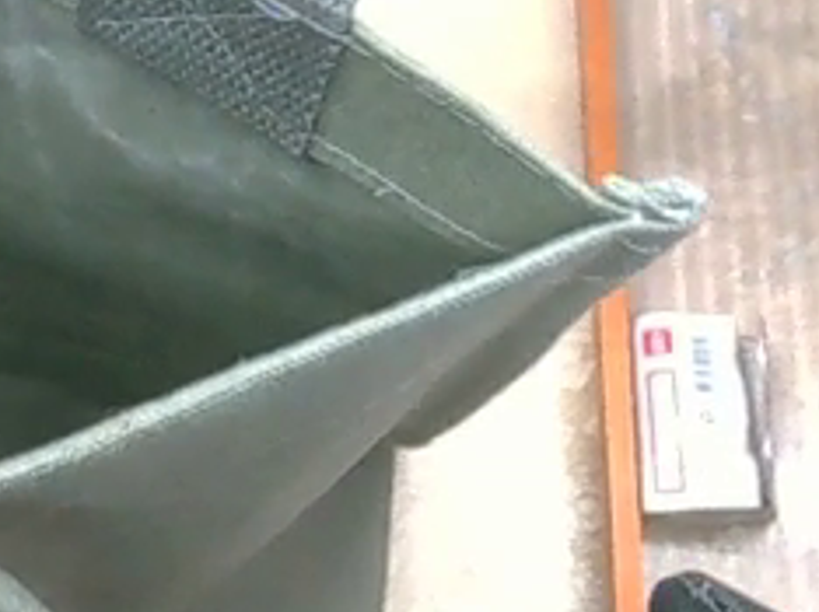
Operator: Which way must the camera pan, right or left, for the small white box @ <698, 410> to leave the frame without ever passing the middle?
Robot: Left.
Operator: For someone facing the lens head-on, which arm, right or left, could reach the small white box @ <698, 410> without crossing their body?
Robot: Left.
